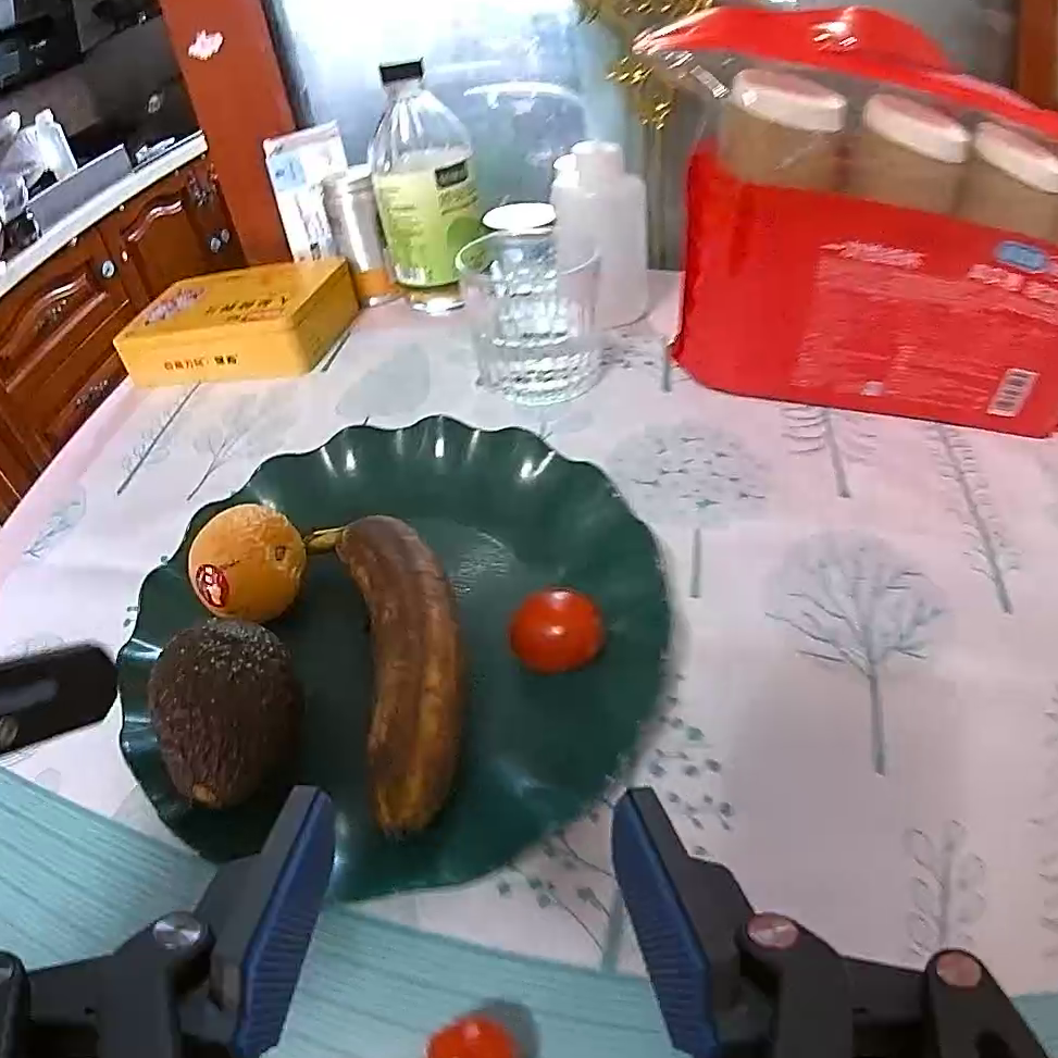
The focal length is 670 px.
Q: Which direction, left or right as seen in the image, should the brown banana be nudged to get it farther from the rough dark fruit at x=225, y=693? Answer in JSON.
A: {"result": "right"}
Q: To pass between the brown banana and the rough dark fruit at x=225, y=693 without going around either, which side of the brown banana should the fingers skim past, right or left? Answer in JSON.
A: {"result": "left"}
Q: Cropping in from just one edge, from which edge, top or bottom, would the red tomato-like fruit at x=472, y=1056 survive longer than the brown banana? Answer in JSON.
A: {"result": "top"}
